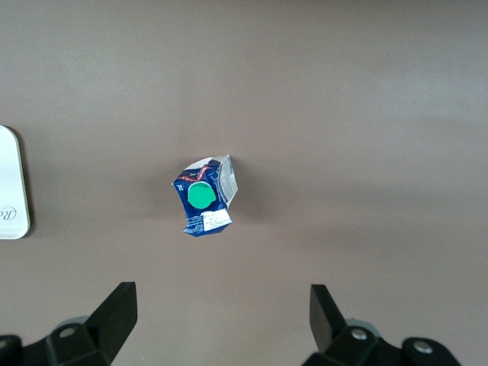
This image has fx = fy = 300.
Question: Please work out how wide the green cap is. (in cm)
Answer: 3.4

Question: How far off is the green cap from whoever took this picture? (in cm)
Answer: 37.1

